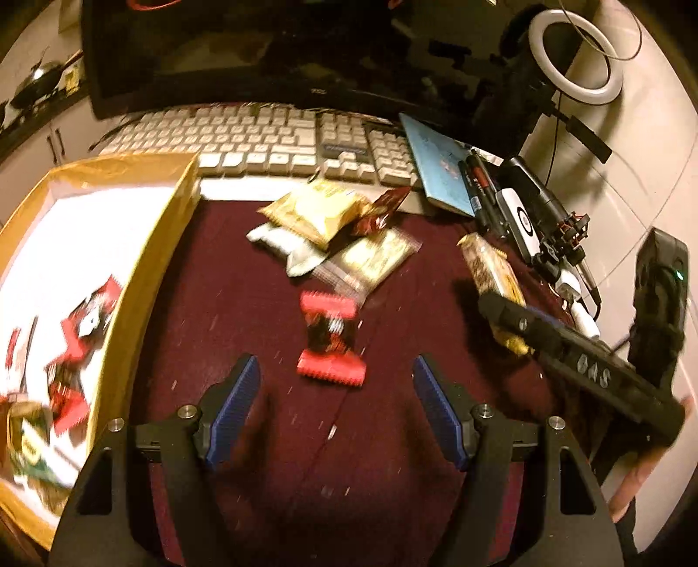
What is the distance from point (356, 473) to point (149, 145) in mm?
361

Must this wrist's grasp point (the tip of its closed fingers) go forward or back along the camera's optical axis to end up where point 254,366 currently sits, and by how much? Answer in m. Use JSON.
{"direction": "back", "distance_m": 0.025}

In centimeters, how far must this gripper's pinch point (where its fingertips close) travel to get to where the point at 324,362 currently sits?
1.8

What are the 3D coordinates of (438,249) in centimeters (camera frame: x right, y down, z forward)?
(9.8, -3.6, 24.5)

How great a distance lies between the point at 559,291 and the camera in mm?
251

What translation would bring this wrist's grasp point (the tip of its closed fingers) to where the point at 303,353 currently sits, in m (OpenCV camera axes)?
(-0.018, 0.003, 0.015)

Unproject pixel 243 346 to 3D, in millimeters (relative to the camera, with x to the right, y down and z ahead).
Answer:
(-56, 36, 153)

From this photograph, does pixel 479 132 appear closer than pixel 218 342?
No

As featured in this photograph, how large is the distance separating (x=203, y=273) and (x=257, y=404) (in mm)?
101

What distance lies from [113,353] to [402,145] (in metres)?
0.360

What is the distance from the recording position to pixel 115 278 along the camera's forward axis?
0.136 m

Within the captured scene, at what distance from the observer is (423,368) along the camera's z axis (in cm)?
10.2

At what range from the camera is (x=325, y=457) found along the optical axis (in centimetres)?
12.3

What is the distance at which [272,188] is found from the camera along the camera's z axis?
0.245 metres

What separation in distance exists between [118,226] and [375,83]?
343 mm

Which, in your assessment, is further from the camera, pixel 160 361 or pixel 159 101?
pixel 159 101

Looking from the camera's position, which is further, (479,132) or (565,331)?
(479,132)

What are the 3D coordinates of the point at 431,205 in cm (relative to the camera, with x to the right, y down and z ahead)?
(10.9, -9.4, 28.8)

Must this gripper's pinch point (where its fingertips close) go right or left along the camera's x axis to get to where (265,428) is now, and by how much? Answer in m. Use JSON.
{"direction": "left", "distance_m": 0.038}

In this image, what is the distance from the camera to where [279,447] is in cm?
12.2

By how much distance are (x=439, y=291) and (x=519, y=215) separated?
0.577 ft

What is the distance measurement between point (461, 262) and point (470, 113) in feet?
0.859

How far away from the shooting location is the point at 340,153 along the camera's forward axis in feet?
0.898

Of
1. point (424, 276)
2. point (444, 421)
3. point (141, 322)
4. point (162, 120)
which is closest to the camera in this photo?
point (444, 421)

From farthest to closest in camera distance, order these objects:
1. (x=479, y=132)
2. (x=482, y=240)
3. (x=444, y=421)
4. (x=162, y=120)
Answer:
(x=479, y=132), (x=162, y=120), (x=482, y=240), (x=444, y=421)

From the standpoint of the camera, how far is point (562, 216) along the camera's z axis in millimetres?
239

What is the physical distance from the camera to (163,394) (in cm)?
12.3
